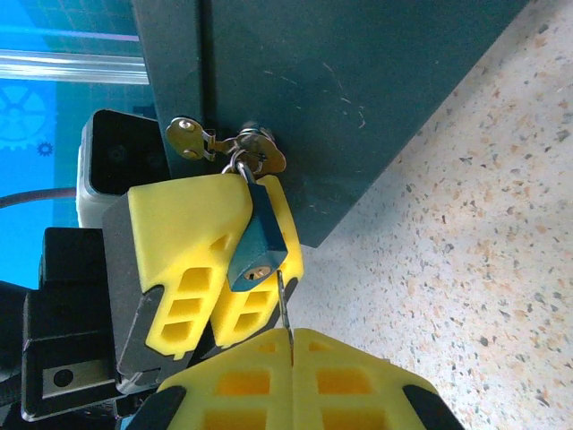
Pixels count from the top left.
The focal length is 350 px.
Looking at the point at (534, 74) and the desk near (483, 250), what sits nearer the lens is the point at (534, 74).
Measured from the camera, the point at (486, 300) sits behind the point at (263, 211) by 0.024 m.
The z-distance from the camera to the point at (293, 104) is 0.094 m.
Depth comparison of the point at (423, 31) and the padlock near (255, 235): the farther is the padlock near (255, 235).
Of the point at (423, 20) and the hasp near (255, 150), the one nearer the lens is the point at (423, 20).
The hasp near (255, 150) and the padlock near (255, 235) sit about 0.027 m from each other.
